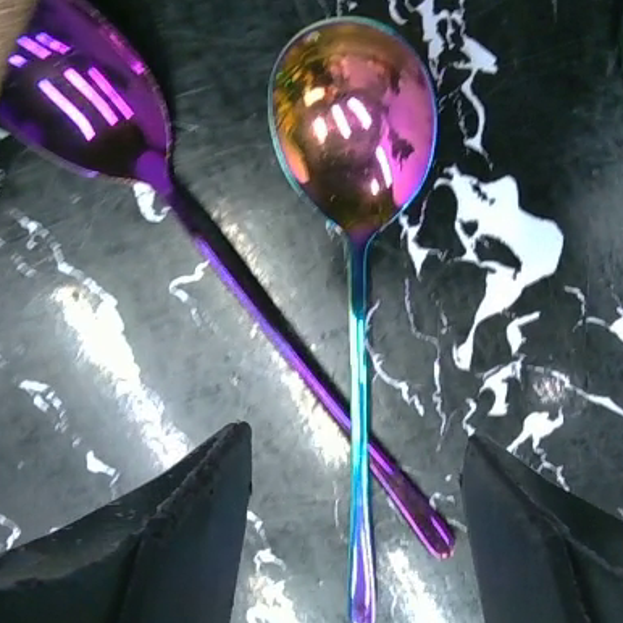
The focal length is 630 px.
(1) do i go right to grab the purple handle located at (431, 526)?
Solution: Yes
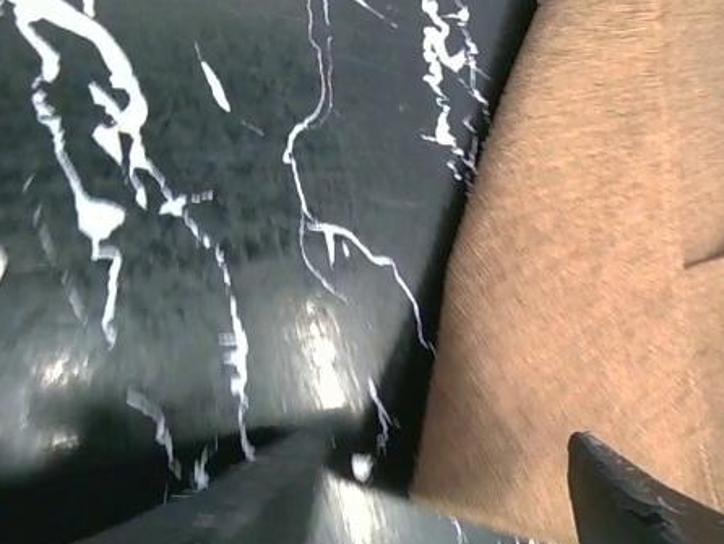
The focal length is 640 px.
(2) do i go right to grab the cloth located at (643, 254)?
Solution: Yes
